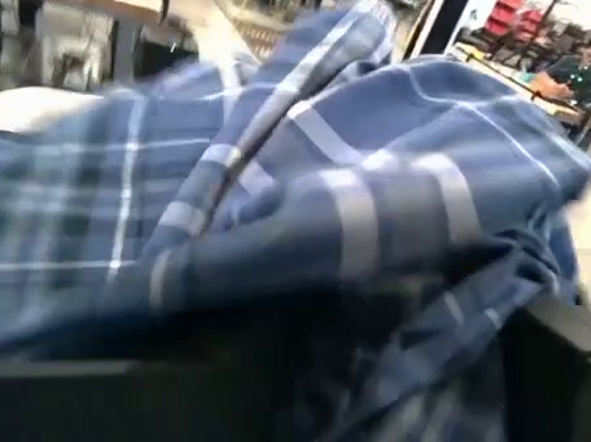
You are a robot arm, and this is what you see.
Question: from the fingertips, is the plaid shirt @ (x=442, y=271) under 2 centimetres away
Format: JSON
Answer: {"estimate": false}

